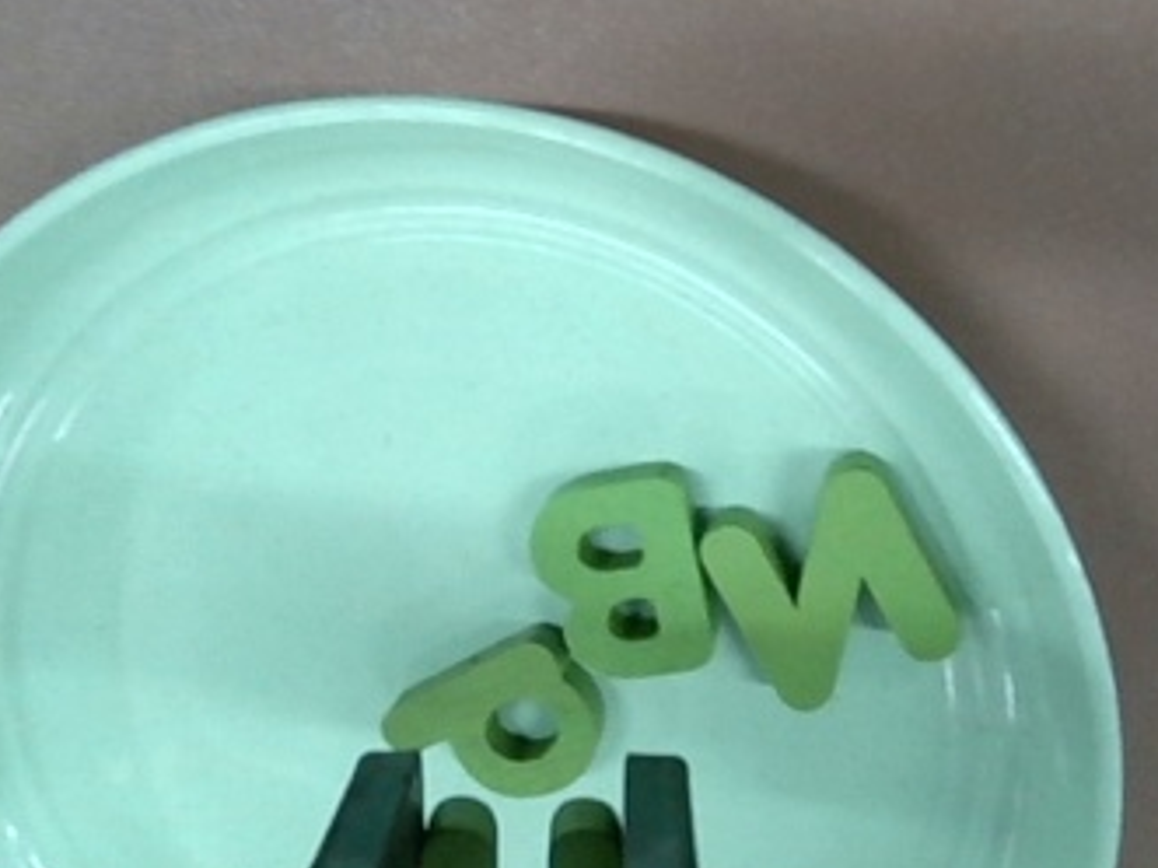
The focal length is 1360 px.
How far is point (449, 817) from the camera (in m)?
0.153
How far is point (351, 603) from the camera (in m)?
0.219
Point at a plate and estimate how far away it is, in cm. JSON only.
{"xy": [197, 474], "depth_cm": 21.7}
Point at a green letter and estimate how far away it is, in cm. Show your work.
Pixel: (865, 547)
Edge pixels: (741, 635), (919, 537)
Size in pixels = √((919 − 741)² + (635 − 537)²) = 203 px
Physical size ≈ 3.0 cm
Depth = focal length × physical size / size in pixels = 1360 × 3.0 / 203 = 20.1 cm
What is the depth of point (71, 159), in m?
0.215
